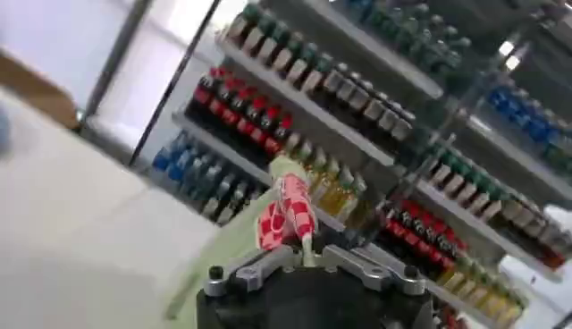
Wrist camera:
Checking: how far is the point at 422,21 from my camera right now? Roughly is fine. ~1.2 m.
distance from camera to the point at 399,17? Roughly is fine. ~1.2 m.
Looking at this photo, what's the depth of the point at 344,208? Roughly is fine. ~1.3 m.
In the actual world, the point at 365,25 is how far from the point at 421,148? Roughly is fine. ~0.6 m.
